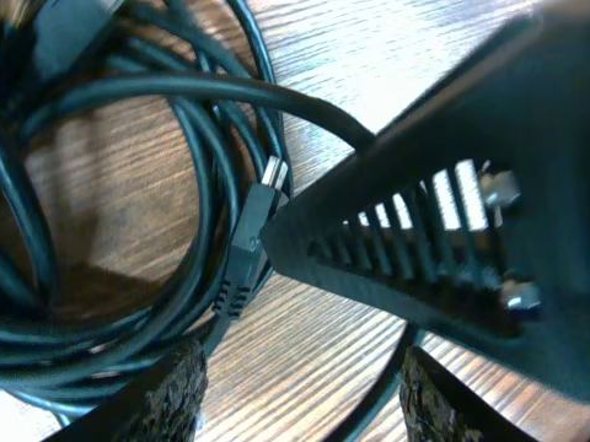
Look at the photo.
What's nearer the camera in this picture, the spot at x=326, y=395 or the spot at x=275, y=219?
The spot at x=275, y=219
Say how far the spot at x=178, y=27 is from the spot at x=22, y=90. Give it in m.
About 0.048 metres
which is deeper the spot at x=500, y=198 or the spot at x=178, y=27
The spot at x=178, y=27
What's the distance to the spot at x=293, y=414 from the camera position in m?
About 0.172 metres
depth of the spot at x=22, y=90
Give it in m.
About 0.102 metres
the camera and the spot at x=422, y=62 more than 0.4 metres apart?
No
